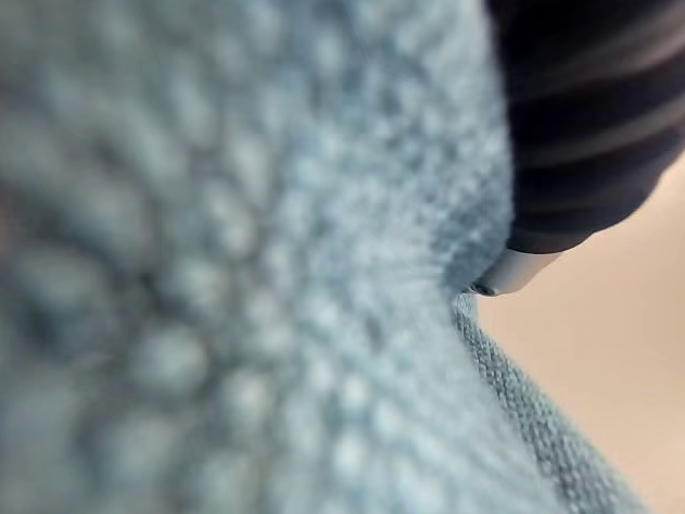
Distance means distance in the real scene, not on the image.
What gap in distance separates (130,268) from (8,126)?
0.037 feet

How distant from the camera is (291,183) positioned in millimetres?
32

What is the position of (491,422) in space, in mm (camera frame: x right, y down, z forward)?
(19, 21, 40)

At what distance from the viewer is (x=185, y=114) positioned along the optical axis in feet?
0.087

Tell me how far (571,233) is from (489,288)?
3.3cm

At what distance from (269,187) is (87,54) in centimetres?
1.5

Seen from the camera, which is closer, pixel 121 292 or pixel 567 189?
pixel 121 292

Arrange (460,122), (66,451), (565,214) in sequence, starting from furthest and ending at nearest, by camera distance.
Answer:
1. (565,214)
2. (460,122)
3. (66,451)

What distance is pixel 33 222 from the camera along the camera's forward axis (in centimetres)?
2.2

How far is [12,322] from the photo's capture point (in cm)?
2.1

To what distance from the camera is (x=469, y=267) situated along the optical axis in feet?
0.194

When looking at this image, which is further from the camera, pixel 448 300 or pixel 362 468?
pixel 448 300

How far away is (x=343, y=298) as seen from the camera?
0.110 ft

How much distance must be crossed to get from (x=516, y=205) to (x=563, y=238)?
15 millimetres

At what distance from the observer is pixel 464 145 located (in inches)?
1.81

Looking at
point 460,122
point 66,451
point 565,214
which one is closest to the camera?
point 66,451

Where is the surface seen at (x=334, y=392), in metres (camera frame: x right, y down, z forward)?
(-0.001, 0.012, 0.030)

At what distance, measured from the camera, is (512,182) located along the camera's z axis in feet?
0.200

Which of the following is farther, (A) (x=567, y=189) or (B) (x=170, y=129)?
(A) (x=567, y=189)

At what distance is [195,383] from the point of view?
2.5 cm

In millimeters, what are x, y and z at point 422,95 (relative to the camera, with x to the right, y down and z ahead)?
(9, -19, 38)
